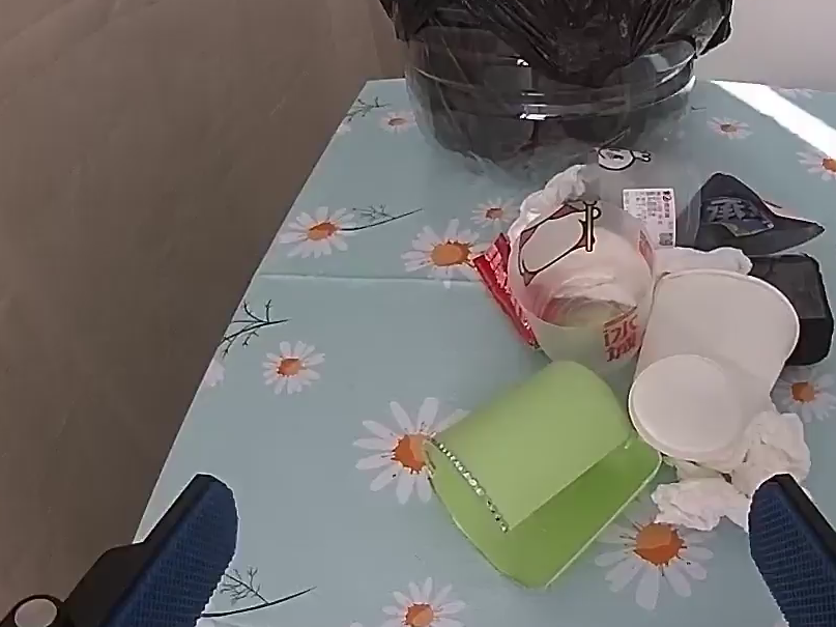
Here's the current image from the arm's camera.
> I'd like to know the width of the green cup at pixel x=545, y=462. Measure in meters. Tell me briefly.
The green cup at pixel x=545, y=462: about 0.092 metres.
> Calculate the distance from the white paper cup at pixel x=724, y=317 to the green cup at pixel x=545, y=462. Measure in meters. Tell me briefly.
0.111 metres or so.
